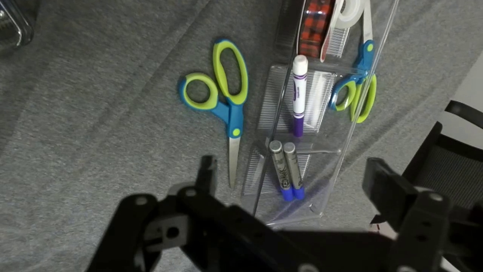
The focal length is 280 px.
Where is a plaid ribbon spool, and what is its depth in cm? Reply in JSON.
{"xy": [317, 14], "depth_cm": 26.3}
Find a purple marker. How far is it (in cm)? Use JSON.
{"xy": [300, 61], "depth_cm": 28.9}
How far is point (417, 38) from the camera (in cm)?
44.1
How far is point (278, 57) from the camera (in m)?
0.352
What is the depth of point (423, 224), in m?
0.090
